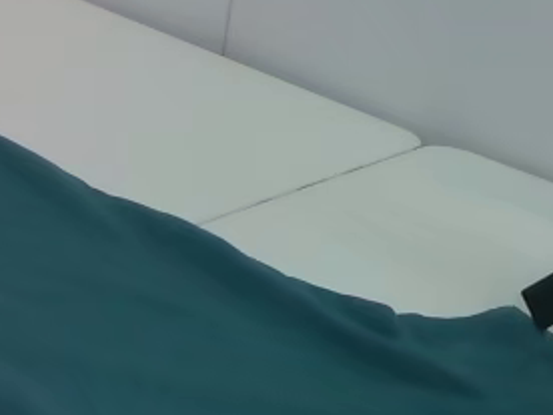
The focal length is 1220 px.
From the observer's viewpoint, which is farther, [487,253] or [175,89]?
[175,89]

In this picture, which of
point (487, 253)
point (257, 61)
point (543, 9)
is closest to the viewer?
point (487, 253)

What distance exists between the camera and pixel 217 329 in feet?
1.696

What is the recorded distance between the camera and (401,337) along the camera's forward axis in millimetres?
531

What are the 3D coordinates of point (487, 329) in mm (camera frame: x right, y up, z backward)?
(99, -57, -564)

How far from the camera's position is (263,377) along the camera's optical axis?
1.590ft

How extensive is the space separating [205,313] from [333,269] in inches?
4.17

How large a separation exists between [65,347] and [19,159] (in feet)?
0.618

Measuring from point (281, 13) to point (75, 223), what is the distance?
382 mm

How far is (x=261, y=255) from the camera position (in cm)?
61.2

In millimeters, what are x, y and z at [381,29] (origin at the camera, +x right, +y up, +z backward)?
(75, 127, -884)

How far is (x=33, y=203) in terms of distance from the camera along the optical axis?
60.2 cm

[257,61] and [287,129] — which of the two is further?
[257,61]

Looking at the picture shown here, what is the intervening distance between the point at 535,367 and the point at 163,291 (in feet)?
0.553

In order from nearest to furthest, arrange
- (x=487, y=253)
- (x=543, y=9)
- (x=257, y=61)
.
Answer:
(x=487, y=253)
(x=543, y=9)
(x=257, y=61)

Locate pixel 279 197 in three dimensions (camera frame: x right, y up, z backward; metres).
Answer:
(0.002, 0.006, -0.696)

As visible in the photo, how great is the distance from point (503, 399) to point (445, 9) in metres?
0.416

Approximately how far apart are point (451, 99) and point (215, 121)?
0.176 m

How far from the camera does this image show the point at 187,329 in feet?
1.679

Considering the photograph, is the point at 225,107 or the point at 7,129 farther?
the point at 225,107

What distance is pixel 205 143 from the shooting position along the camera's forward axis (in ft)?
2.488

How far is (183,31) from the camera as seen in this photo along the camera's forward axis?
97.8cm

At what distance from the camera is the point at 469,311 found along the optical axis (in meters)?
0.601
